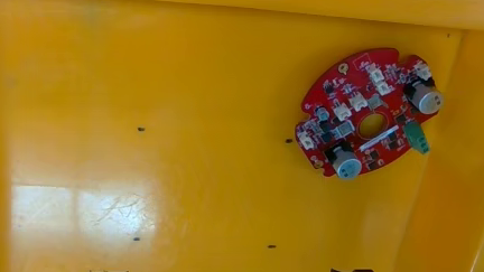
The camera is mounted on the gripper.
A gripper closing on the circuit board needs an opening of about 9 centimeters.
